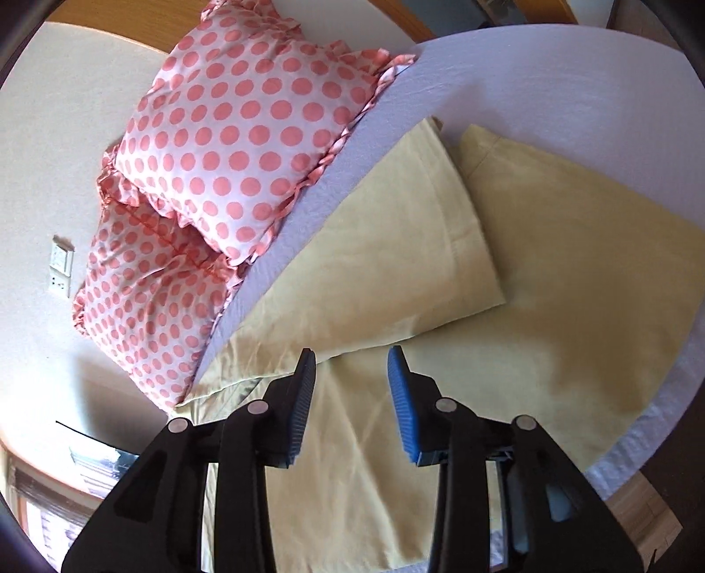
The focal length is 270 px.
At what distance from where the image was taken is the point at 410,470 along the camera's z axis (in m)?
0.11

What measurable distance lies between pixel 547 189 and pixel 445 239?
6.5 cm

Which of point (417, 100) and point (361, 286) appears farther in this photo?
point (417, 100)

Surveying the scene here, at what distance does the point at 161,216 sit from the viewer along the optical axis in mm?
454

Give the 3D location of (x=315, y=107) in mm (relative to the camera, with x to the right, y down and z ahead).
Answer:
(-49, -236, 299)

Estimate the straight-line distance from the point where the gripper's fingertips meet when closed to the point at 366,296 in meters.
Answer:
0.06

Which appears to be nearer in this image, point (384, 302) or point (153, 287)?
point (384, 302)

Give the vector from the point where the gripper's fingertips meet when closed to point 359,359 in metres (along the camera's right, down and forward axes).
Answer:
(0.003, 0.007, 0.031)

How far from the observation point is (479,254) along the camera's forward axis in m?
0.12

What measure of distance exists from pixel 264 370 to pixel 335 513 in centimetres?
14.3

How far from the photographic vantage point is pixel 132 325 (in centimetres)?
45.4

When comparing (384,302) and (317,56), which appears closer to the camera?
(384,302)

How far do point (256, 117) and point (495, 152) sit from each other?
11.75 inches

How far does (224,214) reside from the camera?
359mm

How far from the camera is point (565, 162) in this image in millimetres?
100

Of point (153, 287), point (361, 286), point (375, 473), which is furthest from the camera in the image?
point (153, 287)

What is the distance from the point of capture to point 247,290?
0.39 meters

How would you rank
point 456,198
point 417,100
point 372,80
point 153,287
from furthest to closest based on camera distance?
point 153,287
point 372,80
point 417,100
point 456,198

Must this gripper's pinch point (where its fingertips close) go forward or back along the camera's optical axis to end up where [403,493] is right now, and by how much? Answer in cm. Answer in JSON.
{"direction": "back", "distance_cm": 2.7}

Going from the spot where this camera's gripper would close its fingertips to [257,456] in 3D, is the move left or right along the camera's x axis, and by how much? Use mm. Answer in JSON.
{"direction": "left", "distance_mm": 27}

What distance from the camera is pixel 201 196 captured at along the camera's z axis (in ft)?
1.11

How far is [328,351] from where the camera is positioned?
17.9 centimetres

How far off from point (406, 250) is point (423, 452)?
122 mm

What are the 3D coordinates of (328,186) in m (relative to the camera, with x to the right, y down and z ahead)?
(-0.029, -0.122, 0.313)

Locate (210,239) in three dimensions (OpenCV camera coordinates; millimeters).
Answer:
(-240, -80, 411)

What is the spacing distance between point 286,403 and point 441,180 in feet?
0.50

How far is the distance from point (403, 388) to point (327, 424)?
92 mm
